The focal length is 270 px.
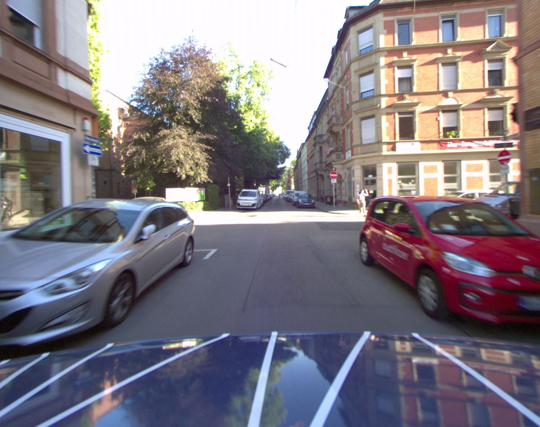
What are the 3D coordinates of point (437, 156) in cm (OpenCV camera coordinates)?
(1215, -415, 1939)

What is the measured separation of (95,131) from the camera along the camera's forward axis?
838 cm

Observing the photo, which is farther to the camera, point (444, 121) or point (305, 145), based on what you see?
point (305, 145)

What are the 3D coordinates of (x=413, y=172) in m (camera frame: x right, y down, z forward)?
(12.34, -3.57, 23.15)

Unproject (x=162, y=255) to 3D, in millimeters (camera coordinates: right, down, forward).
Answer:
(-1839, 700, 4791)

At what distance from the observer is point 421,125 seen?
19353mm

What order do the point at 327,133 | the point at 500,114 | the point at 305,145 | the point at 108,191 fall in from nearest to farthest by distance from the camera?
the point at 500,114 → the point at 327,133 → the point at 108,191 → the point at 305,145

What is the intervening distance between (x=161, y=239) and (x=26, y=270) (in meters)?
1.95

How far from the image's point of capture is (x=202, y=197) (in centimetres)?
2426

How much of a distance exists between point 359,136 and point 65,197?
19399 mm

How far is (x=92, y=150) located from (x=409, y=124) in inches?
925

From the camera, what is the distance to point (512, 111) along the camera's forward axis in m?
6.85

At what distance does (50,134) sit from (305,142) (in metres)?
51.7

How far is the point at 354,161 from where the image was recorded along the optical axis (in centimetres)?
2173

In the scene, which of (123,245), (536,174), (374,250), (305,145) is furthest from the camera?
(305,145)

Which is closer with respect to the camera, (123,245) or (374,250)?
(123,245)

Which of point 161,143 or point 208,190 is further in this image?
point 208,190

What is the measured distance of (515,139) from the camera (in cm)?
698

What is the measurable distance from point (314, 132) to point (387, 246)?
43337mm

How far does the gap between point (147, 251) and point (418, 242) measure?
3860 millimetres

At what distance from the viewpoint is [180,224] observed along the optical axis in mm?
6003

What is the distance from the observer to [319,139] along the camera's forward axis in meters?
35.2

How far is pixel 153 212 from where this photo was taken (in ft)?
16.4
